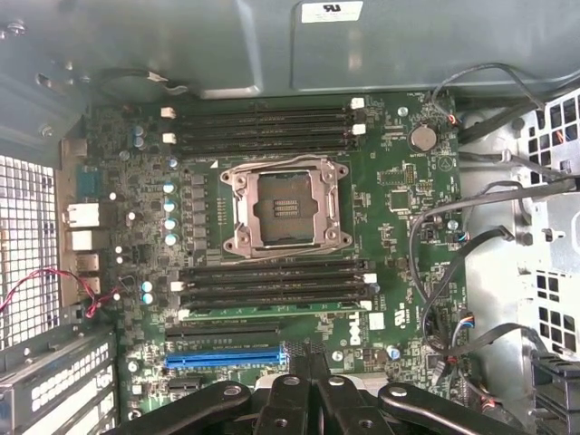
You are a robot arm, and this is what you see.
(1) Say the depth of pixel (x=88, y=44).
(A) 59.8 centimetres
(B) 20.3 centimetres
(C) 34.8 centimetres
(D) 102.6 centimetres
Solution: B
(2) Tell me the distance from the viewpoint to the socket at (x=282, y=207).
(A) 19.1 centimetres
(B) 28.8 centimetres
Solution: B
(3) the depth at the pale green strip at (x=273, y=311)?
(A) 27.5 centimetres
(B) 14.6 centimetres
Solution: A
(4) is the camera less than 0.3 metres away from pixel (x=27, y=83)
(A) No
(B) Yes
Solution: B
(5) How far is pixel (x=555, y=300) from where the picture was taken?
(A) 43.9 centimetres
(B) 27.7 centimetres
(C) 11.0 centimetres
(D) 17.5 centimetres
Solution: B
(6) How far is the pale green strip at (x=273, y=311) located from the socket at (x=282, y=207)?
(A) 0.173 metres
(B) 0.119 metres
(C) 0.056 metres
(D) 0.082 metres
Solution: D
